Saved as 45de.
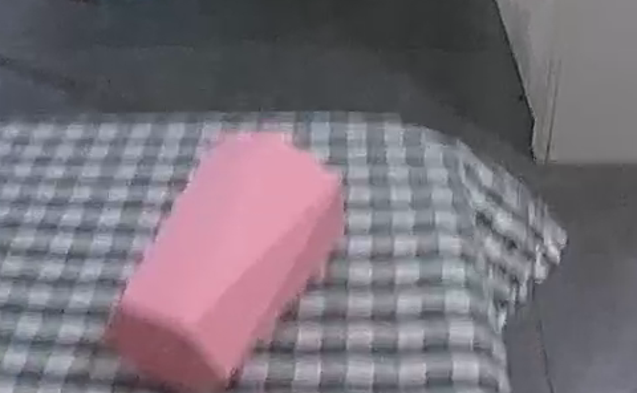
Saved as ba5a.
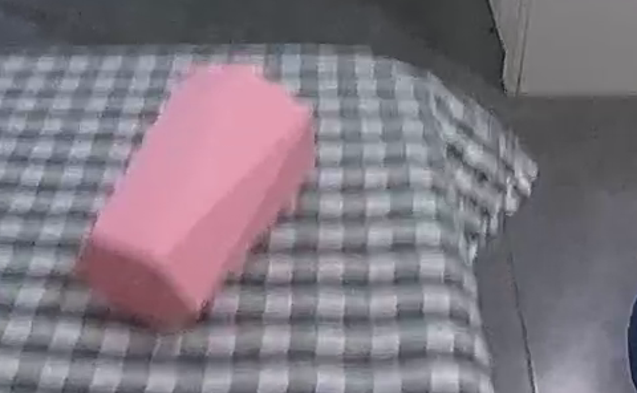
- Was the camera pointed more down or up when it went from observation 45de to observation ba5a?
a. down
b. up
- a
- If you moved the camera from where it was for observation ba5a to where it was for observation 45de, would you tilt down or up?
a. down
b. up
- b
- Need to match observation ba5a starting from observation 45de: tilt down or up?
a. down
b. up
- a
